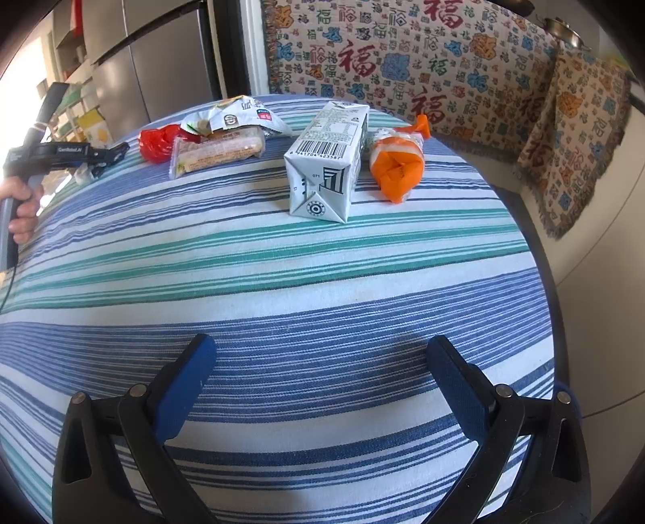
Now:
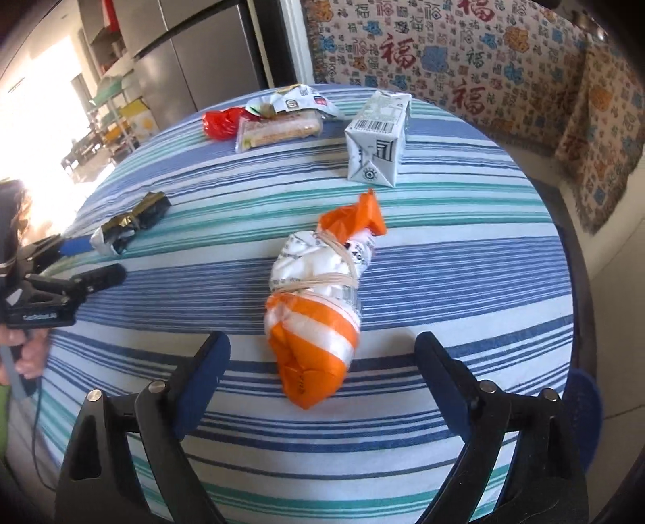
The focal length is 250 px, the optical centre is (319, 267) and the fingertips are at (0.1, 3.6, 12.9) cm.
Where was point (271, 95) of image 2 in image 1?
[210, 110]
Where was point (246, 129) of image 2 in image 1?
[180, 151]
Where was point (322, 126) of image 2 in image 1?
[265, 145]
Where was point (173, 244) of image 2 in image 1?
[98, 297]
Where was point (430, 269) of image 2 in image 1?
[391, 333]
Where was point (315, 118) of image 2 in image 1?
[257, 136]
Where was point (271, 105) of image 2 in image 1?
[208, 121]
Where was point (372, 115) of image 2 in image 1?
[320, 133]
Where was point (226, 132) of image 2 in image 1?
[161, 153]
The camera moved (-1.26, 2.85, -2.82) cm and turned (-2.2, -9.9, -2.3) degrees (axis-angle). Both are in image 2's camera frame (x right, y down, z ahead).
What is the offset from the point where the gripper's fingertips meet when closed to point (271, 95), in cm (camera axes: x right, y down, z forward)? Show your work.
In image 1: (210, 110)
Lens distortion: too large to triangulate
Depth ≈ 22.4 cm
Right of the camera ≈ -5.3 cm
Down from the camera ≈ -18.9 cm
From the fingertips = (right, down, depth) - fingertips = (-5.3, -18.9, 22.4) - (0.1, 3.6, 12.9) = (-5.4, -22.5, 9.5) cm
Between the fingers? no
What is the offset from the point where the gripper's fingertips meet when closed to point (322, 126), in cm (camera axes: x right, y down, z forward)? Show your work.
In image 1: (265, 145)
Lens distortion: too large to triangulate
Depth ≈ 23.2 cm
Right of the camera ≈ 0.3 cm
Down from the camera ≈ -14.7 cm
From the fingertips = (right, down, depth) - fingertips = (0.3, -14.7, 23.2) - (0.1, 3.6, 12.9) = (0.2, -18.3, 10.3) cm
Between the fingers? no
